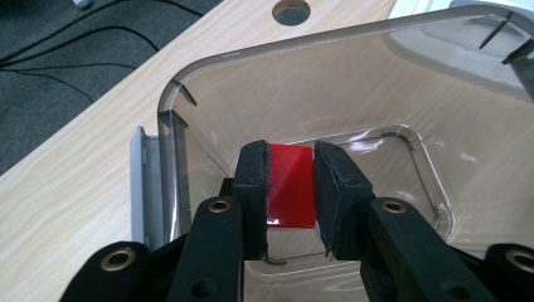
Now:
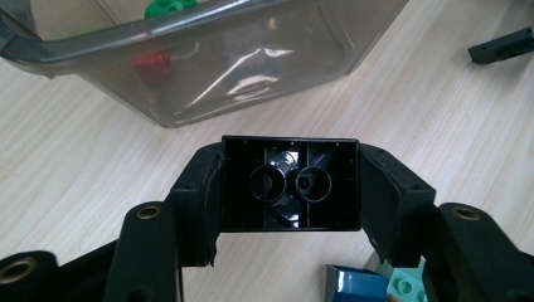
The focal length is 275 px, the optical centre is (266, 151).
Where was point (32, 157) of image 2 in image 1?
hidden
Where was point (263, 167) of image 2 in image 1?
moved
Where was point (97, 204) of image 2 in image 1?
out of view
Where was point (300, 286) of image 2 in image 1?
out of view
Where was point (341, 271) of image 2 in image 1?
out of view
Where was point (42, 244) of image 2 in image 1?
out of view
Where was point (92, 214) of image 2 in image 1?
out of view
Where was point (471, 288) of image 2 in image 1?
on the gripper
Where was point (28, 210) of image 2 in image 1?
out of view
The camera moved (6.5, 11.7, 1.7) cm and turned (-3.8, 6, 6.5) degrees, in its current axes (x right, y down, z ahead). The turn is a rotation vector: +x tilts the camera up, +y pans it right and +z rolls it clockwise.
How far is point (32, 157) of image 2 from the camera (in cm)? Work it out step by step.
Match in image 1: hidden, so can't triangulate
Depth by eye ≈ 22.9 cm
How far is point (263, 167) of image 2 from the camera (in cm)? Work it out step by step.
Match in image 1: it moved, so can't triangulate
Depth by eye ≈ 8.7 cm
